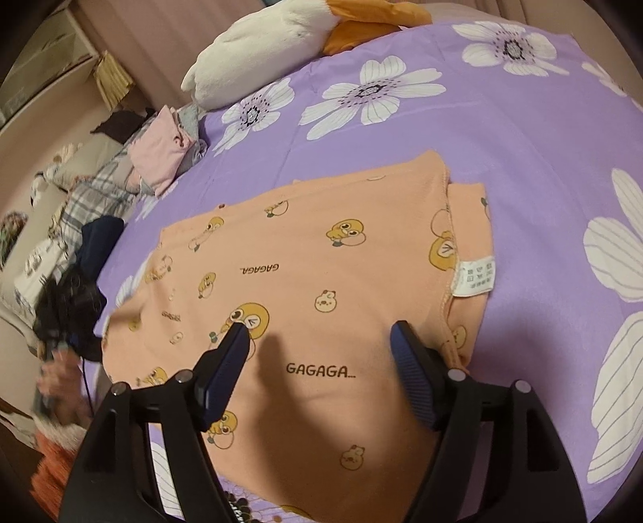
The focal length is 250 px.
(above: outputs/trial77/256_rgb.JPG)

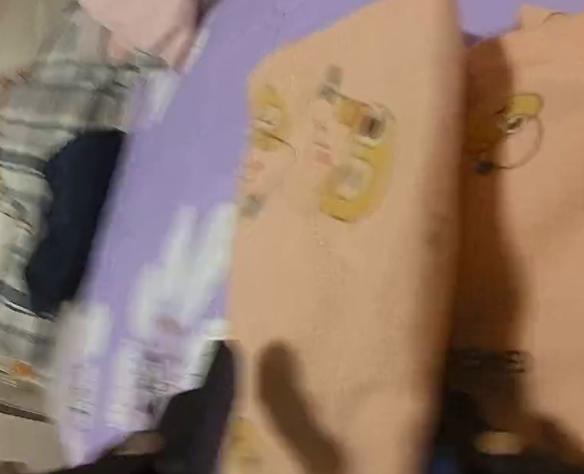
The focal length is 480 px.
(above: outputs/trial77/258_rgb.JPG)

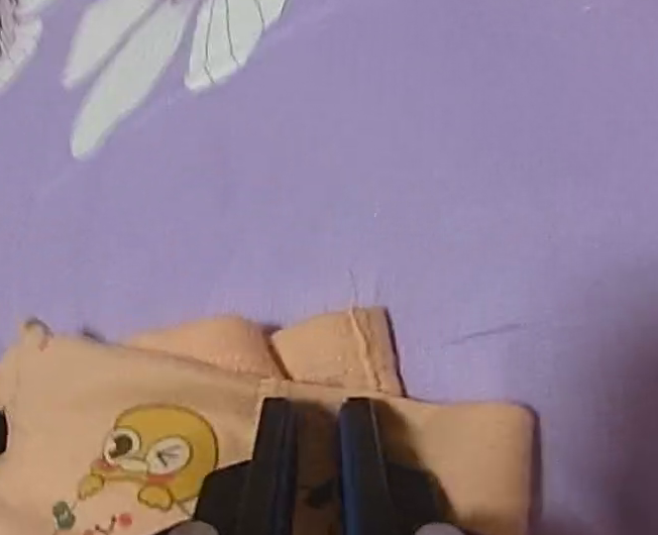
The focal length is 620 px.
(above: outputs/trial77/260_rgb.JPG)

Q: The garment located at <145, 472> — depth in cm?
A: 13 centimeters.
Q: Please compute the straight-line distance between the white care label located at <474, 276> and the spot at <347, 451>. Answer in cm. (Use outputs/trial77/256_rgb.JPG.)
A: 10 centimeters.
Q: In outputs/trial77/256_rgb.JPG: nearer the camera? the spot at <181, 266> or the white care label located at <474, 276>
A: The white care label located at <474, 276>.
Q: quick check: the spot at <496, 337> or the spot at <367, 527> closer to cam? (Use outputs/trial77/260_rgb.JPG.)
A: The spot at <367, 527>.
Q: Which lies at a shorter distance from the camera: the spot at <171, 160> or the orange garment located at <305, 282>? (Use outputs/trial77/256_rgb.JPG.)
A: The orange garment located at <305, 282>.
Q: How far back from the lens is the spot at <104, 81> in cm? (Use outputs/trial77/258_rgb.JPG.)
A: 98 centimeters.
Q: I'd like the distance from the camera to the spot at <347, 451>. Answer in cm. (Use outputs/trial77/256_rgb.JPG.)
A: 8 centimeters.
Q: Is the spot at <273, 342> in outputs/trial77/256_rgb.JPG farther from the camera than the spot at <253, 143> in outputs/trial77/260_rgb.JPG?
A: Nope.
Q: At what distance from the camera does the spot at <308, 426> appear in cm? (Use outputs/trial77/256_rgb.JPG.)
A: 9 centimeters.
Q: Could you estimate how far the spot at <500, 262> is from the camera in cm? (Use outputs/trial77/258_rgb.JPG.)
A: 11 centimeters.
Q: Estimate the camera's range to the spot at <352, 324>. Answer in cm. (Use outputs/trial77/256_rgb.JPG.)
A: 12 centimeters.
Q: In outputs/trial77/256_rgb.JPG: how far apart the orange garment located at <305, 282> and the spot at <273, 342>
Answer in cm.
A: 4 centimeters.
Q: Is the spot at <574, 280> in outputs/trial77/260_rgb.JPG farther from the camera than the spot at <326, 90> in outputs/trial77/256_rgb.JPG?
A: Nope.
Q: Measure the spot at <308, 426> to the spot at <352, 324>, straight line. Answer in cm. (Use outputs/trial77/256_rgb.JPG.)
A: 5 centimeters.
